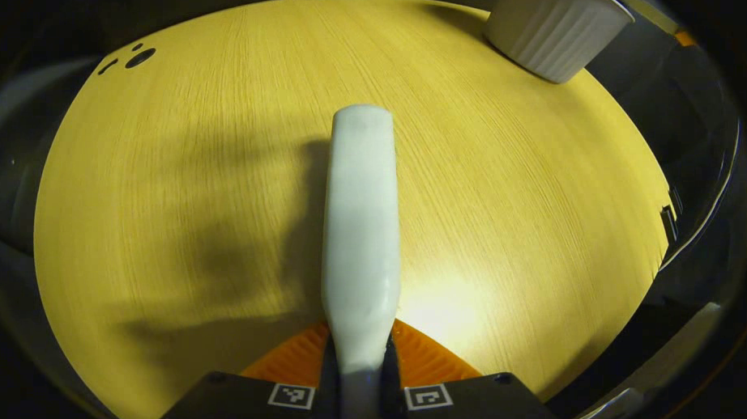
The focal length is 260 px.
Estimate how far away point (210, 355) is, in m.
0.13
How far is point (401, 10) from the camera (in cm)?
29.1
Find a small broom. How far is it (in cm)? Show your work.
Location: (360, 225)
Opposite edges: (322, 298), (399, 298)
Size in pixels = 399 - 322 = 77 px
True size ≈ 3.3 cm
Distance from the camera = focal length * true size / size in pixels = 260 * 3.3 / 77 = 11.1 cm
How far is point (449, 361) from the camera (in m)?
0.09
